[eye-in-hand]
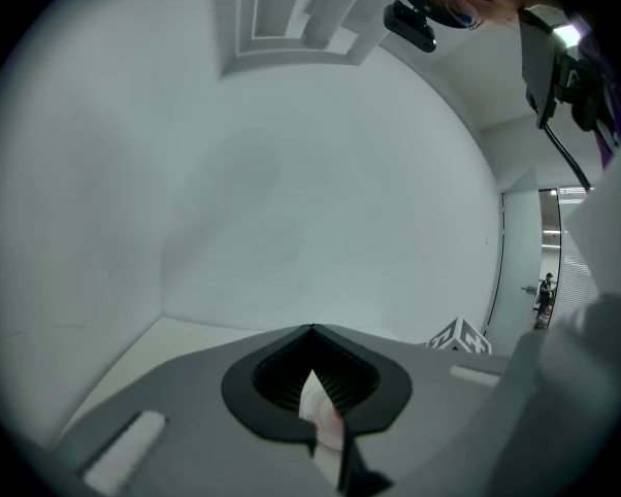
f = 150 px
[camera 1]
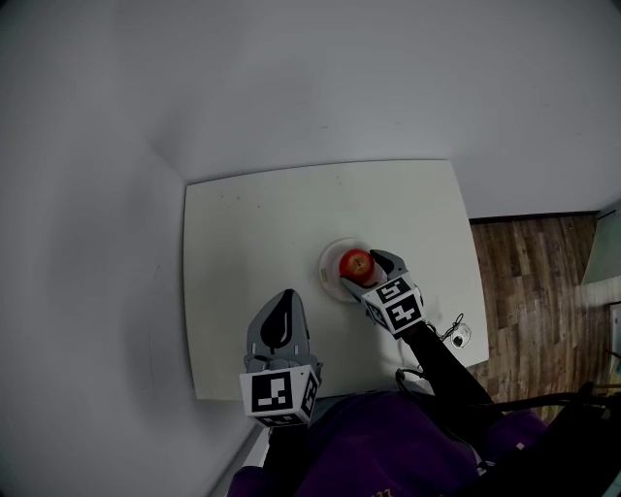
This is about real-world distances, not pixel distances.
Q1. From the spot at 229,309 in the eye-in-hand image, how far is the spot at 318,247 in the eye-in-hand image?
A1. Approximately 32.3 cm

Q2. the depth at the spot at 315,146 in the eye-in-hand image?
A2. Approximately 45.9 cm

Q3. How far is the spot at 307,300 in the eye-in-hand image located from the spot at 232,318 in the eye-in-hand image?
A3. Approximately 23.8 cm

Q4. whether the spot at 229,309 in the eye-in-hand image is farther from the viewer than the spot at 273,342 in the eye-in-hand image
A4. Yes

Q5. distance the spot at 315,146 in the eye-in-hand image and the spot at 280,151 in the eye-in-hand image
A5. Approximately 11.8 cm

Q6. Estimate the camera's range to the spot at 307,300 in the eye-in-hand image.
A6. Approximately 47.6 cm

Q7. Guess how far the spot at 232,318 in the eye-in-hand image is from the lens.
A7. Approximately 40.7 cm

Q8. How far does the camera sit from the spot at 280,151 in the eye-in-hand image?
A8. Approximately 42.8 cm

